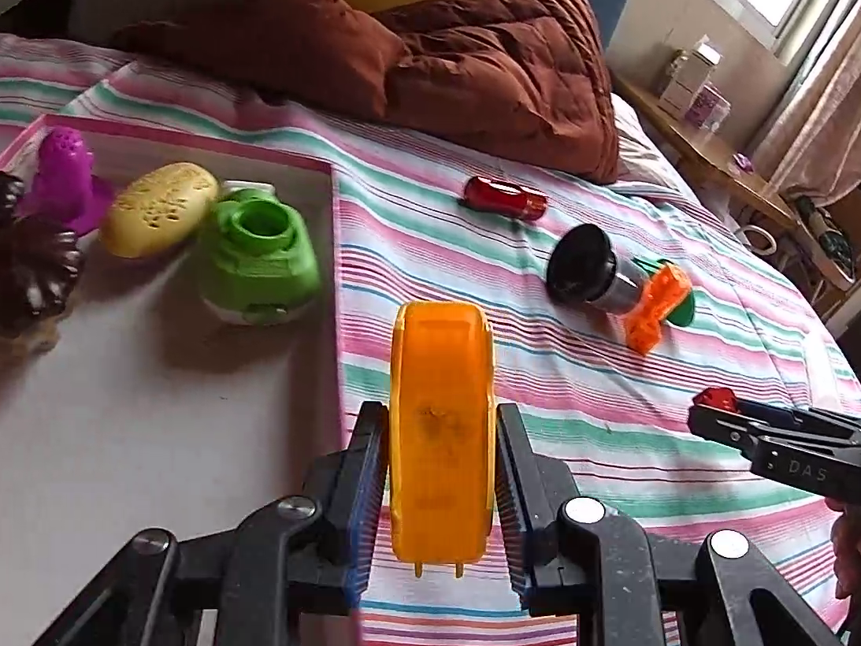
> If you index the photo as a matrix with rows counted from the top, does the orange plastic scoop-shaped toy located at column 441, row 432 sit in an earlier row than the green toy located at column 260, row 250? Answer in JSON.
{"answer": "no"}
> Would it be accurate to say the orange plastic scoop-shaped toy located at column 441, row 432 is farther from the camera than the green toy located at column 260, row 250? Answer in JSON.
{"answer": "no"}
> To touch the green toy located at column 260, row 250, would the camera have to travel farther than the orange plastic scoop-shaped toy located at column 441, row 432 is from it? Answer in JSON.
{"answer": "yes"}
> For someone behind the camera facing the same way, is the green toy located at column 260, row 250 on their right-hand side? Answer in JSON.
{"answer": "no"}
